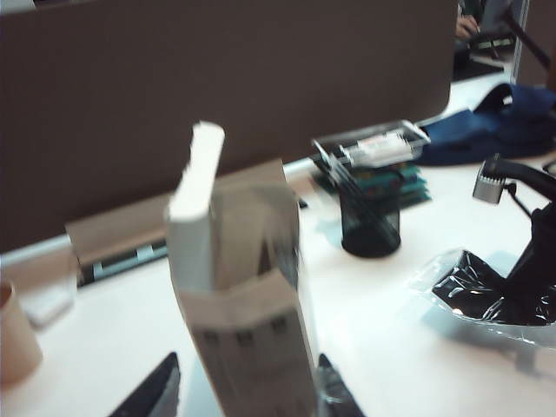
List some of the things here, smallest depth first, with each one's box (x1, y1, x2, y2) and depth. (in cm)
beige cup: [0, 281, 43, 384]; 43.1 cm
black mesh pen holder: [338, 188, 400, 258]; 52.8 cm
flat brown cardboard box: [65, 159, 285, 268]; 64.1 cm
clear plastic box: [314, 120, 430, 168]; 67.5 cm
blue fabric strap: [417, 83, 556, 165]; 68.5 cm

